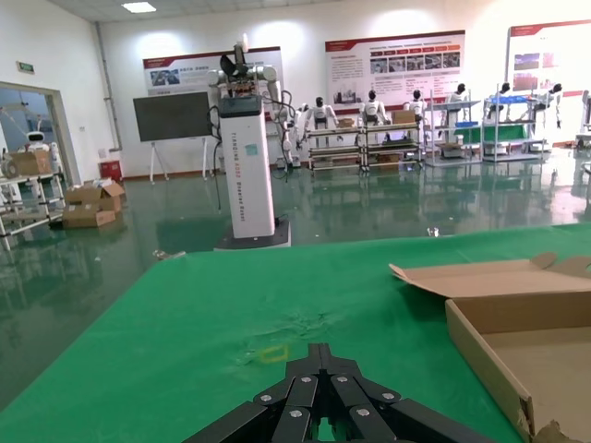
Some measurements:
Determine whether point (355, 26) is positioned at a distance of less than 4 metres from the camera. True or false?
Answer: false
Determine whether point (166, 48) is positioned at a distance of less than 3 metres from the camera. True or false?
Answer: false
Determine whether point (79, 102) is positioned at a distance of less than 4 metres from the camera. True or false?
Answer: false
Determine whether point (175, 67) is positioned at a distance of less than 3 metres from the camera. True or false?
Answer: false
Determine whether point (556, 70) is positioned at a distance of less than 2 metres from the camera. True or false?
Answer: false
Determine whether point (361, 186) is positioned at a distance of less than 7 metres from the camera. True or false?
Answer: true
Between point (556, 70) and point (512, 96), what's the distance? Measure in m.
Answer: 1.25 metres
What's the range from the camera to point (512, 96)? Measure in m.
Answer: 5.73 metres
